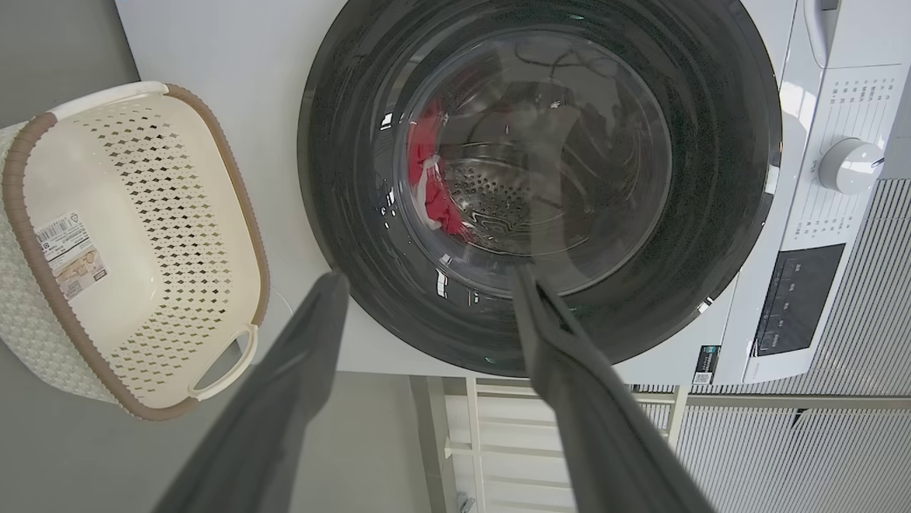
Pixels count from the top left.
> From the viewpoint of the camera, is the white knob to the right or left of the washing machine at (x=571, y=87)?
right
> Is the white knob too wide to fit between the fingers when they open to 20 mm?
yes
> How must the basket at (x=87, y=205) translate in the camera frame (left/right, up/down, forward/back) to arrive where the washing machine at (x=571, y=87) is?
right: 489 mm; up: 116 mm; back: 7 mm
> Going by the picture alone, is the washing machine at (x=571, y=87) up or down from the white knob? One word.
up
